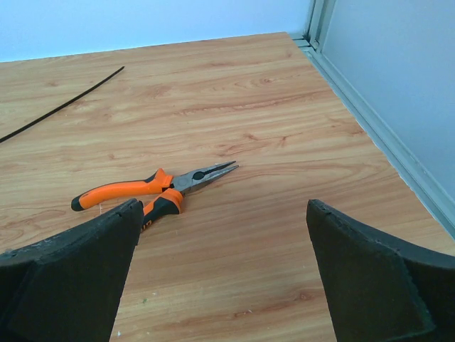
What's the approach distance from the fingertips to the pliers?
7.3cm

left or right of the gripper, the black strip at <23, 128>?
left

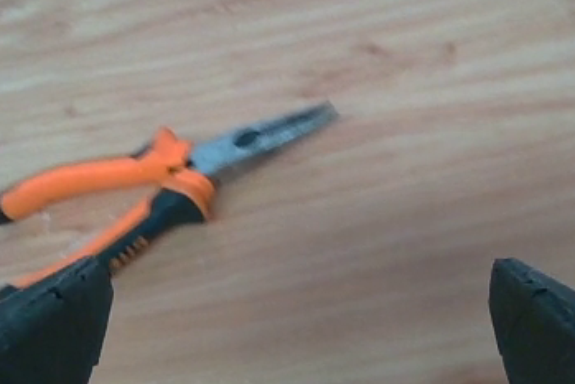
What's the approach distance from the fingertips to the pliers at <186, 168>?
10.5cm

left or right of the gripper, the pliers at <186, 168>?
left

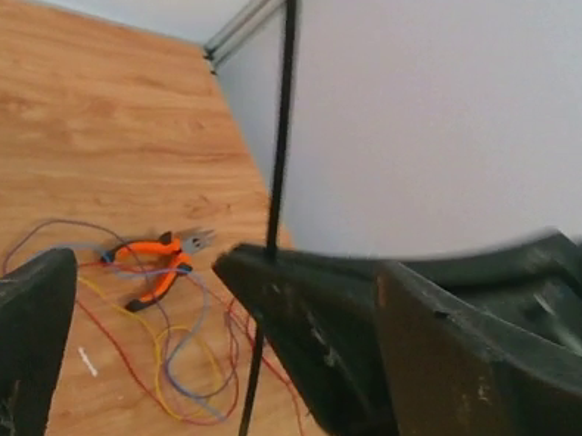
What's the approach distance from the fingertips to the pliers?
25.4cm

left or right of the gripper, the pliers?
left

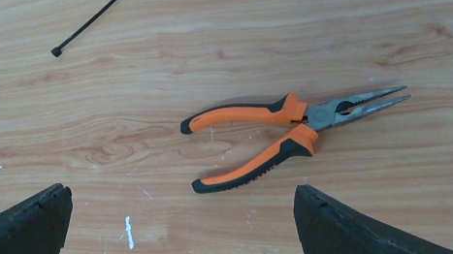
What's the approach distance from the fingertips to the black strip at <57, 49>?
23.2cm

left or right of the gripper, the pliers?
right

